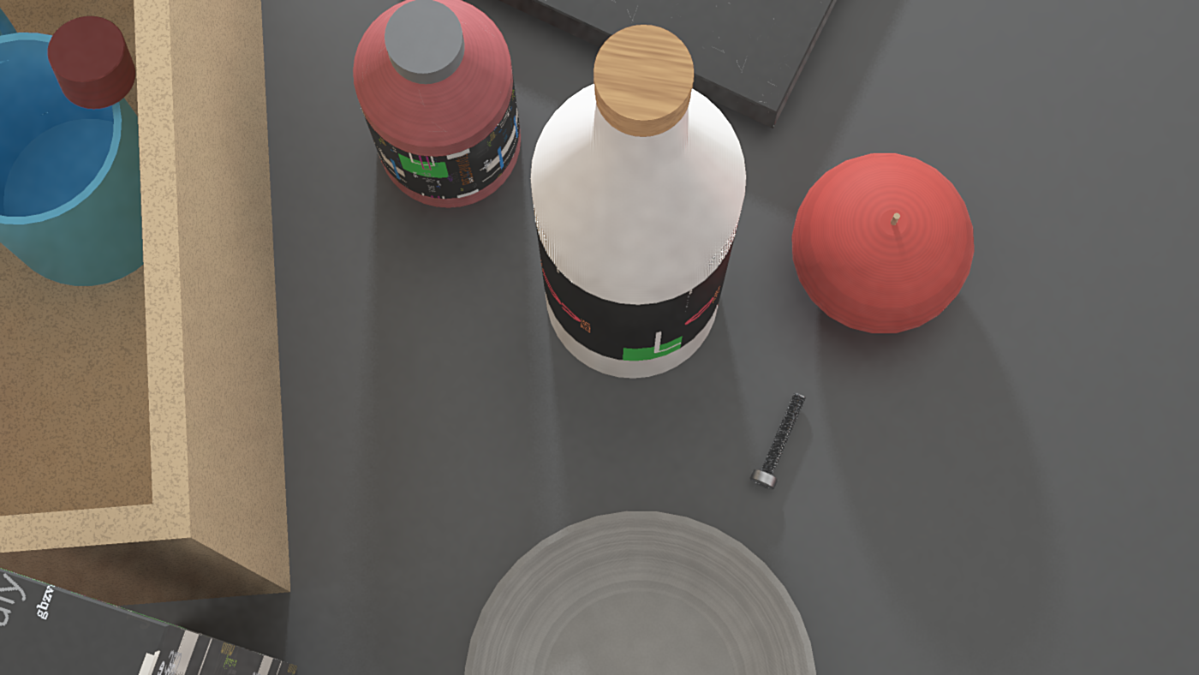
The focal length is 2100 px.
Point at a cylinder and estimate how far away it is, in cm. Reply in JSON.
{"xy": [92, 62], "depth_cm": 80.5}
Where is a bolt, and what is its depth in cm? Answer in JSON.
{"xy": [778, 445], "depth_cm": 90.3}
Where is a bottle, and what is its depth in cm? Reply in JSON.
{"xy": [636, 208], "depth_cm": 70.2}
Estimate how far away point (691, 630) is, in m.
0.892
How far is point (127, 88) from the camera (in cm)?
82.1
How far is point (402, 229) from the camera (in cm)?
93.2
